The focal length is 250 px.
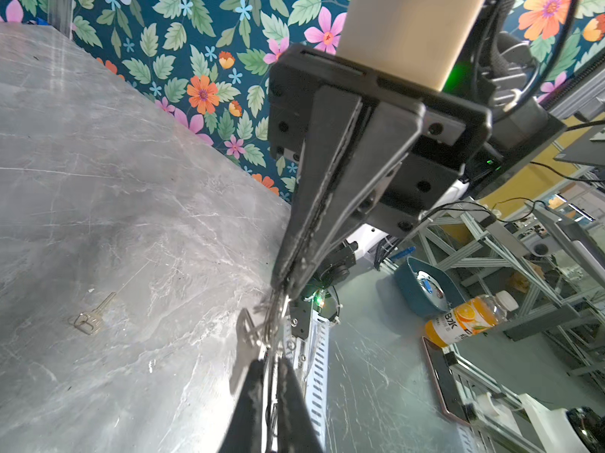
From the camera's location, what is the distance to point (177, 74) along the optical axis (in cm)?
61.7

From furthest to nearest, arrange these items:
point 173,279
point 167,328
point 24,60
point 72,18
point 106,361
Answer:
1. point 72,18
2. point 24,60
3. point 173,279
4. point 167,328
5. point 106,361

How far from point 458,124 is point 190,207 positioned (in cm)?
44.0

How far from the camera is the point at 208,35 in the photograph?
22.44 inches

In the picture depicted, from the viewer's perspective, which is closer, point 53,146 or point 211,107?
point 53,146

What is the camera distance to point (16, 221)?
0.266m

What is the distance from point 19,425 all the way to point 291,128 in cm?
31.8

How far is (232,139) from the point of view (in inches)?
27.29

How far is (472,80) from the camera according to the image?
18.8 cm

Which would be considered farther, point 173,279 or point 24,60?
point 24,60

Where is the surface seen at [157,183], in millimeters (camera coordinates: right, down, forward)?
(-272, -75, 443)

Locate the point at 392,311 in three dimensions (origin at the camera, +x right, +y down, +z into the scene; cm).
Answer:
(22.4, 20.4, 67.7)

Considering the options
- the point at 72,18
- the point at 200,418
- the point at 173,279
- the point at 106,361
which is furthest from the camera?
the point at 72,18

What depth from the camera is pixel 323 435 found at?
1.172ft

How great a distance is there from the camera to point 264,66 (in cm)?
59.7

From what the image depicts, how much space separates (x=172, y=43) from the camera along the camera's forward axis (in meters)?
0.582

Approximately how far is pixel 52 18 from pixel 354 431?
1.025 meters

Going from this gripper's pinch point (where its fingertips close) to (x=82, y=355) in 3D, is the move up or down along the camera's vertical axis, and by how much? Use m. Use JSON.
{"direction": "down", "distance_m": 0.075}

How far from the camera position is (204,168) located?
0.559 meters

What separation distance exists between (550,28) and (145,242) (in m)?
0.796

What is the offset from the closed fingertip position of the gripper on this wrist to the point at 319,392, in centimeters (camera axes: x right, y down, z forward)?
(3.6, 18.8, 30.3)

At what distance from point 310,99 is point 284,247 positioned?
72 millimetres

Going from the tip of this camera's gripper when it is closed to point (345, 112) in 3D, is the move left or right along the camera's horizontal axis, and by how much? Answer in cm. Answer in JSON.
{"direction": "right", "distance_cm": 2.9}

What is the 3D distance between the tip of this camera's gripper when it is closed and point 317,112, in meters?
0.100

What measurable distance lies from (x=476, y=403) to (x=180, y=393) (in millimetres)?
704

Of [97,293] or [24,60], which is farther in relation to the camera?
[24,60]

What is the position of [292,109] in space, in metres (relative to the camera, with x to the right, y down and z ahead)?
(-0.006, -0.056, 0.130)
